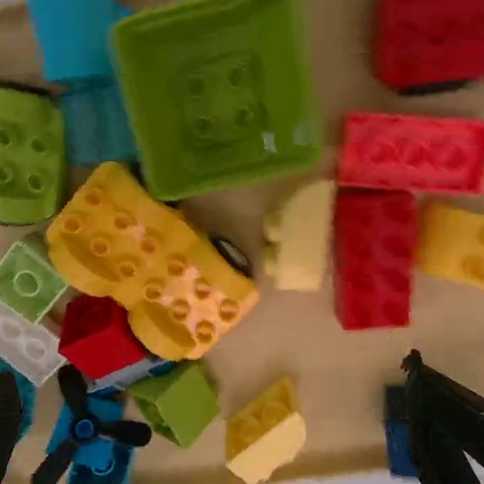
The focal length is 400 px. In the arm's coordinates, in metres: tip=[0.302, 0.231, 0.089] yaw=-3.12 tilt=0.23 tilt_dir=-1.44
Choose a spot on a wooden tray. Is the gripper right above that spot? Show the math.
Wooden tray: at (467, 330)
Spot straight below the gripper: (216, 278)
Offset right in the image ~ 0.134 m
Offset up in the image ~ -0.037 m
Image right, in the arm's axes = (cos(yaw), sin(yaw)) = (cos(-3.12), sin(-3.12)) = (-1.000, -0.022)
Image up, in the arm's axes = (-sin(yaw), cos(yaw)) = (0.022, -1.000)
Move = offset right * image right + offset up * image up = 0.134 * (-1.000, -0.022) + (-0.037) * (0.022, -1.000) = (-0.135, 0.034) m
Goal = tip + move = (0.302, 0.231) + (-0.135, 0.034) = (0.167, 0.265) m
Length of the move = sqrt((-0.135)**2 + 0.034**2) = 0.139 m
Lined up (within 0.02 m)? 0.139 >= 0.02, so no
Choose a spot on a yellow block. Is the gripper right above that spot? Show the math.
Yellow block: at (119, 246)
Spot straight below the gripper: (216, 278)
Offset right in the image ~ -0.044 m
Offset up in the image ~ 0.014 m
Image right, in the arm's axes = (cos(yaw), sin(yaw)) = (cos(-3.12), sin(-3.12)) = (-1.000, -0.022)
Image up, in the arm's axes = (-sin(yaw), cos(yaw)) = (0.022, -1.000)
Move = offset right * image right + offset up * image up = -0.044 * (-1.000, -0.022) + 0.014 * (0.022, -1.000) = (0.044, -0.013) m
Goal = tip + move = (0.302, 0.231) + (0.044, -0.013) = (0.346, 0.218) m
Length of the move = sqrt(0.044**2 + (-0.013)**2) = 0.046 m
Lined up (within 0.02 m)? 0.046 >= 0.02, so no
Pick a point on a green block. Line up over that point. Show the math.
Green block: at (177, 400)
Spot straight below the gripper: (216, 278)
Offset right in the image ~ -0.019 m
Offset up in the image ~ -0.067 m
Image right, in the arm's axes = (cos(yaw), sin(yaw)) = (cos(-3.12), sin(-3.12)) = (-1.000, -0.022)
Image up, in the arm's axes = (-sin(yaw), cos(yaw)) = (0.022, -1.000)
Move = offset right * image right + offset up * image up = -0.019 * (-1.000, -0.022) + (-0.067) * (0.022, -1.000) = (0.018, 0.067) m
Goal = tip + move = (0.302, 0.231) + (0.018, 0.067) = (0.320, 0.298) m
Length of the move = sqrt(0.018**2 + 0.067**2) = 0.069 m
Lined up to begin with (within 0.02 m)? 0.069 >= 0.02, so no
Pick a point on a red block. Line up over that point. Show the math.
Red block: at (393, 151)
Spot straight below the gripper: (216, 278)
Offset right in the image ~ 0.078 m
Offset up in the image ~ 0.055 m
Image right, in the arm's axes = (cos(yaw), sin(yaw)) = (cos(-3.12), sin(-3.12)) = (-1.000, -0.022)
Image up, in the arm's axes = (-sin(yaw), cos(yaw)) = (0.022, -1.000)
Move = offset right * image right + offset up * image up = 0.078 * (-1.000, -0.022) + 0.055 * (0.022, -1.000) = (-0.077, -0.057) m
Goal = tip + move = (0.302, 0.231) + (-0.077, -0.057) = (0.225, 0.174) m
Length of the move = sqrt((-0.077)**2 + (-0.057)**2) = 0.096 m
Lined up to begin with (within 0.02 m)? 0.096 >= 0.02, so no
